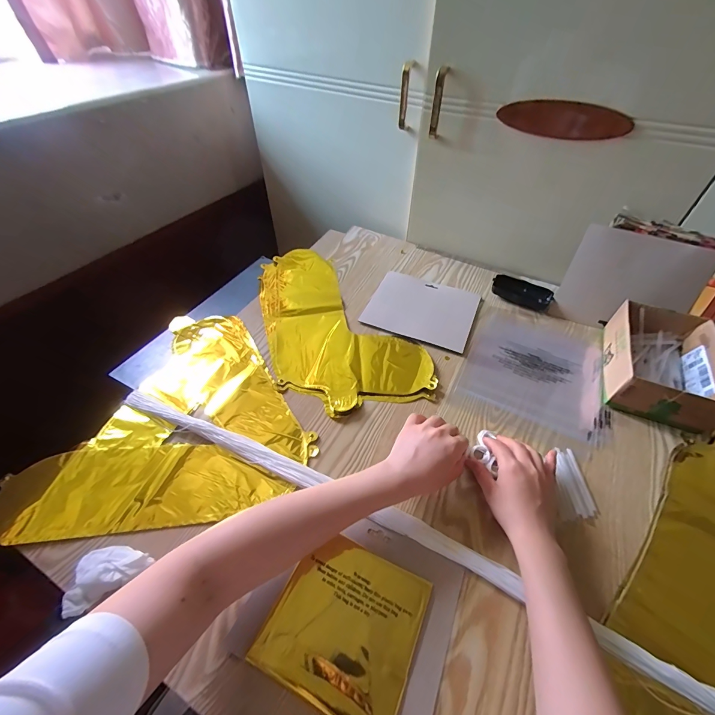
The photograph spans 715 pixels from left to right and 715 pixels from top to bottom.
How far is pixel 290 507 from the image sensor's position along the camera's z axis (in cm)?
33.1

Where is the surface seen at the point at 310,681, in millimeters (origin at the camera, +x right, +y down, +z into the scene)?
(-43, 297, 312)

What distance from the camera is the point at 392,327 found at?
0.627 m

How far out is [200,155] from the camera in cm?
100.4

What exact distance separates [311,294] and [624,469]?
0.573 metres

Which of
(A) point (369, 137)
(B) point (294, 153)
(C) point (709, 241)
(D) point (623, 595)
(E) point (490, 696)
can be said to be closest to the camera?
(E) point (490, 696)

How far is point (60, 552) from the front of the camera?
0.381 metres

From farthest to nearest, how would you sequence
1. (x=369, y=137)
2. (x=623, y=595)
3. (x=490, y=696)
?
(x=369, y=137), (x=623, y=595), (x=490, y=696)

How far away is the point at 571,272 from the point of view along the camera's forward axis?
62.4cm

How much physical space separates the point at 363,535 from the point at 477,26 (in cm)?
75.3

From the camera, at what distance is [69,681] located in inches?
7.78

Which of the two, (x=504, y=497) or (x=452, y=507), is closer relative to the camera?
(x=504, y=497)

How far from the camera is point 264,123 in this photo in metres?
0.931

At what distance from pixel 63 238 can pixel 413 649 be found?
100.9 centimetres

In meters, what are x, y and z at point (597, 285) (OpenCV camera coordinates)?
(0.432, -0.129, 0.613)

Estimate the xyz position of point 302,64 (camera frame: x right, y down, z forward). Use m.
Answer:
(-0.186, -0.993, 1.153)

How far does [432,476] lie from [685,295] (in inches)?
21.96

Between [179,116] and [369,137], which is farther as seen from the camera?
[369,137]

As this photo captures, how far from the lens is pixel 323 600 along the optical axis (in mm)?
347

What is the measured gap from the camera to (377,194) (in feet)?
4.227

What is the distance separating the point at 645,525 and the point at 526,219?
2.075ft

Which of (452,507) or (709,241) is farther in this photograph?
(709,241)

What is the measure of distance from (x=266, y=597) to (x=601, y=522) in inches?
15.50
